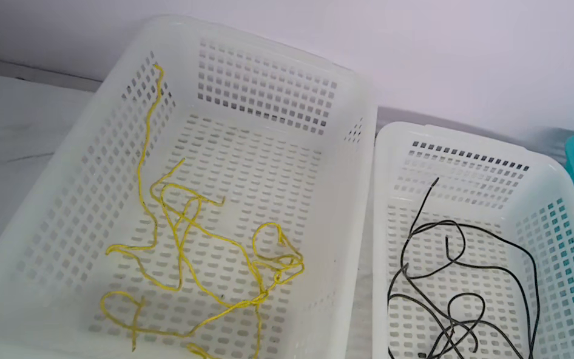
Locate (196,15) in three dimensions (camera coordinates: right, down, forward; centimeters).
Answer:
(-9.3, -17.2, 49.4)

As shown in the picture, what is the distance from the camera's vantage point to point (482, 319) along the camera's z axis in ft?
1.49

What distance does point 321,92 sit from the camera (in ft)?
1.67

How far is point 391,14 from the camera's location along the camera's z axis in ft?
1.46

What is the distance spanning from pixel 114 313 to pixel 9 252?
0.363ft

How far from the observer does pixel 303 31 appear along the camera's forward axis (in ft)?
1.59

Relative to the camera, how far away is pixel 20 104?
0.54 metres

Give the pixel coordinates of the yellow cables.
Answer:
[212, 242]

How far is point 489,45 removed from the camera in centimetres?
44.7

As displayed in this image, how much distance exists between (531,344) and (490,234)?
138 mm

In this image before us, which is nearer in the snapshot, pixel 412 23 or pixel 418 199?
pixel 412 23

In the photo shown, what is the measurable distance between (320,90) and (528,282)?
349 mm

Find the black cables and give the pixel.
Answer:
(536,302)

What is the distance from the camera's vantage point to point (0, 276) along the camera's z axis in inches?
13.53

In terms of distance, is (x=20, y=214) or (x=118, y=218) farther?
(x=118, y=218)

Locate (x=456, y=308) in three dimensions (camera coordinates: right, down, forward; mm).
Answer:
(202, 144, 457)

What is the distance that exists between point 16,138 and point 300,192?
303mm

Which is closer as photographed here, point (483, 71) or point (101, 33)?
point (483, 71)

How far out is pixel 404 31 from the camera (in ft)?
1.50
